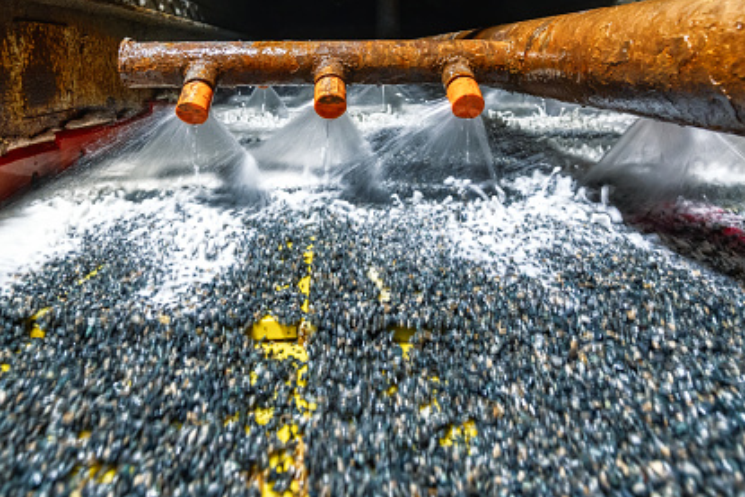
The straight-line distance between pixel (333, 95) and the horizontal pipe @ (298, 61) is 19.5 cm.
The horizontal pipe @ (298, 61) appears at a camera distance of 119.0 cm.
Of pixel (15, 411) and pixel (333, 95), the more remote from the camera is pixel (333, 95).
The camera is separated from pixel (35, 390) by 73.2 cm.
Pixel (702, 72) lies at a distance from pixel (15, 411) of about 113.8 cm.
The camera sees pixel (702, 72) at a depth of 79.7 cm.
